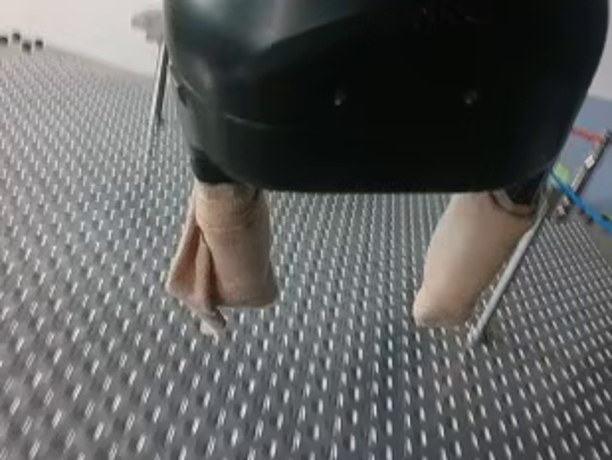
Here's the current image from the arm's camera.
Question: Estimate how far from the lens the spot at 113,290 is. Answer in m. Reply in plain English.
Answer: Around 0.375m.

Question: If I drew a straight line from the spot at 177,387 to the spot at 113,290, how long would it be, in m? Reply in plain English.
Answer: Estimated: 0.089m.

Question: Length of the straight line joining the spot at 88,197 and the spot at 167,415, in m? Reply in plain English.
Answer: Estimated: 0.226m.

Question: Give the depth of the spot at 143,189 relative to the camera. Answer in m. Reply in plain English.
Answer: Roughly 0.503m.

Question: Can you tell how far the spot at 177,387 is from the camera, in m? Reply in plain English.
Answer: Around 0.319m.

